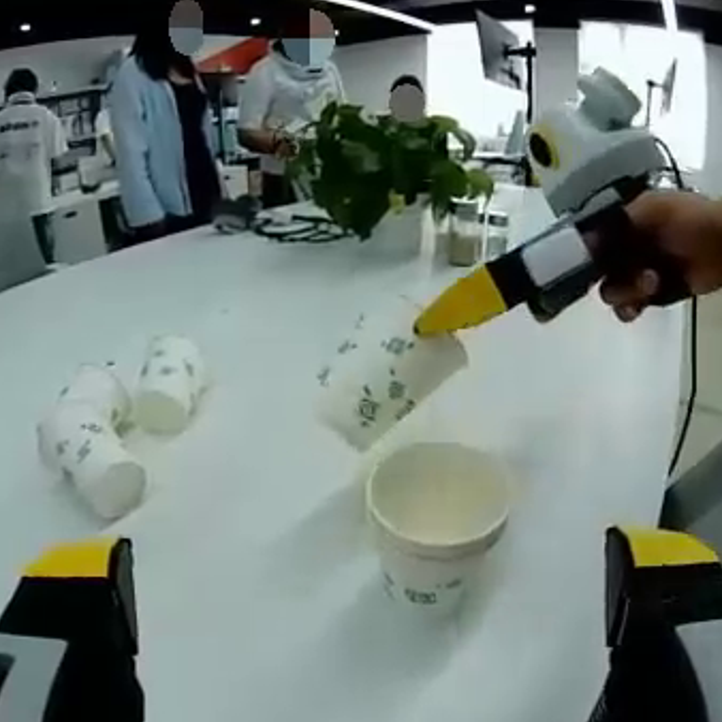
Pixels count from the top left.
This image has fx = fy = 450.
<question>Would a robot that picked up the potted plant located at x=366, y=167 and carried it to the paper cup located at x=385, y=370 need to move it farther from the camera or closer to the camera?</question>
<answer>Closer.</answer>
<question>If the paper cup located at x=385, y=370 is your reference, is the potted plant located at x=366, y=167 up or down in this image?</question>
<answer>Up.</answer>
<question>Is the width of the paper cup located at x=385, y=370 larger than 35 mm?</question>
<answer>Yep.</answer>
